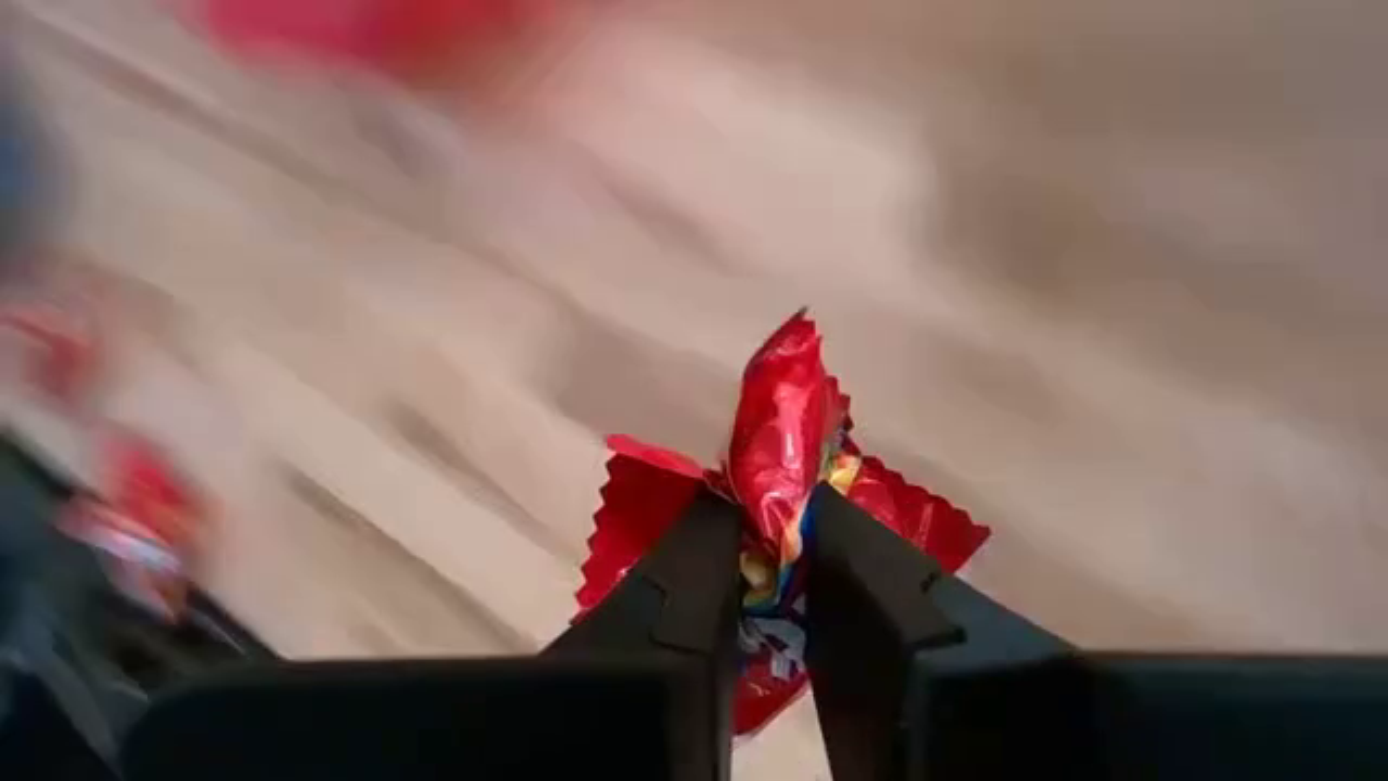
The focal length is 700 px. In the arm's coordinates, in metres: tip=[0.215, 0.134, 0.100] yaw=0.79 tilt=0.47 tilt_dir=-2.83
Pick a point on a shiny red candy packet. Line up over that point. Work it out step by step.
Shiny red candy packet: pixel (786, 443)
Where the gripper would land: (899, 400)
Error right in the image ≈ 0.006 m (measured parallel to the ground, though from here the point appears left of the landing spot)
Error up in the image ≈ 0.015 m (measured parallel to the ground, though from here the point appears below the landing spot)
Image right, in the arm's axes = (cos(yaw), sin(yaw)) = (cos(0.79), sin(0.79)) = (0.704, 0.710)
Image up, in the arm's axes = (-sin(yaw), cos(yaw)) = (-0.710, 0.704)
Move = error right · image right + error up · image up = 0.006 · (0.704, 0.710) + 0.015 · (-0.710, 0.704) = (-0.006, 0.015) m
New position = tip + move = (0.215, 0.134) + (-0.006, 0.015) = (0.209, 0.149) m
Distance to move = √((-0.006)² + 0.015²) = 0.016 m
Lined up before moving (within 0.02 m)? 0.016 < 0.02, so yes
